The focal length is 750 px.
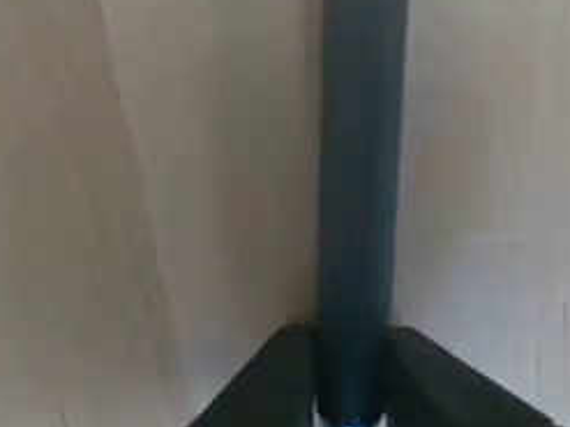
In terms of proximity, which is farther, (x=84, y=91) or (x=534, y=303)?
(x=534, y=303)

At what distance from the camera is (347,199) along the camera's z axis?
3.49 inches

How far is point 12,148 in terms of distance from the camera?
0.267ft

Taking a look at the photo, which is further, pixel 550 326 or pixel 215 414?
pixel 550 326

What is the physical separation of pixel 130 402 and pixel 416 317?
0.039m

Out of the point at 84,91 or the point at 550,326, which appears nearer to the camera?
the point at 84,91

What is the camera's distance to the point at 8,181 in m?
0.082

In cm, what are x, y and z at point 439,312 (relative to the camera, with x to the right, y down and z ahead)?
(2.1, 1.3, 10.0)

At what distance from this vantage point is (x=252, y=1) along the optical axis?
80 millimetres

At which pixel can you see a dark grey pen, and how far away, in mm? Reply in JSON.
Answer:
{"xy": [363, 98], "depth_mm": 85}

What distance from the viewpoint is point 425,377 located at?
83 mm

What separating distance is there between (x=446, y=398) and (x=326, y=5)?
0.044 meters

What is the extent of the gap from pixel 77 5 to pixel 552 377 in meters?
0.081

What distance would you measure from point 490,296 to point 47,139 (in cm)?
6.0

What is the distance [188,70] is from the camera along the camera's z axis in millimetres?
82

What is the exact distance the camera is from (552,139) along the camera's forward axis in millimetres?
93

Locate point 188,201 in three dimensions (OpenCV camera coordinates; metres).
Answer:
(-0.011, -0.001, 0.087)

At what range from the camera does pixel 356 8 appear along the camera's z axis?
0.082 metres
